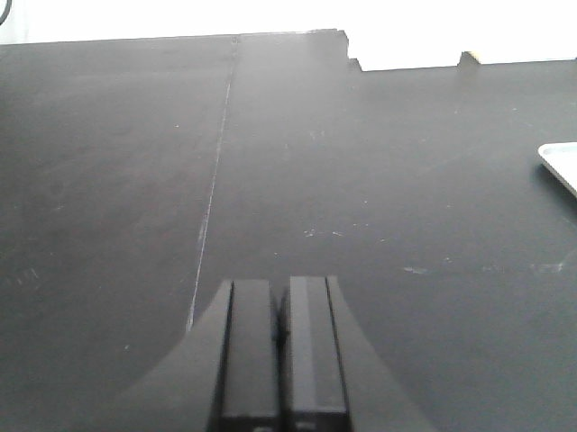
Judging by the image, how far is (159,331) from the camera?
273mm

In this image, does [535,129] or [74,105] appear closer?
[535,129]

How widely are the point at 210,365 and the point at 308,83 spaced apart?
0.534 metres

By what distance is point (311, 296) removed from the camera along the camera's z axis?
0.102 metres

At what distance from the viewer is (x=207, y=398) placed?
0.233 ft

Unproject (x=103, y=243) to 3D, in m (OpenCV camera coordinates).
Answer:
(-0.134, 0.035, 0.341)

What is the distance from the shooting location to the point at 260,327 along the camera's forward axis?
0.094m

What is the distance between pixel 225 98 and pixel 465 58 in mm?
337

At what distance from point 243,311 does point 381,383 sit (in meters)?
0.034

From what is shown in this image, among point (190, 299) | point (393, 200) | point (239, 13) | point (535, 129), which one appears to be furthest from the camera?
point (239, 13)

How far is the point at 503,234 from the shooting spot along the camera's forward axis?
33.0cm

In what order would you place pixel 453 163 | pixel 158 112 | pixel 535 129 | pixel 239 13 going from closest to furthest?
pixel 453 163, pixel 535 129, pixel 158 112, pixel 239 13

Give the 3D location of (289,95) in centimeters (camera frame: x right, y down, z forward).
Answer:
(1.3, -12.6, 55.1)

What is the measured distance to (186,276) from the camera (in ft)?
1.013

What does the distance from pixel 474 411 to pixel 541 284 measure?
0.355 feet

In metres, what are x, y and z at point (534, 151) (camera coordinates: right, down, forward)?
(0.238, -0.043, 0.419)

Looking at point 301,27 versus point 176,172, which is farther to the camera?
point 301,27

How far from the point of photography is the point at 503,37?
0.575m

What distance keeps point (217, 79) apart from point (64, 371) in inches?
17.30

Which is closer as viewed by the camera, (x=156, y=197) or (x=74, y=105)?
(x=156, y=197)

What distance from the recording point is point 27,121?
0.518 metres

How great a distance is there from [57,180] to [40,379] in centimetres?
21.4

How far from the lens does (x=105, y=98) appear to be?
0.565 m
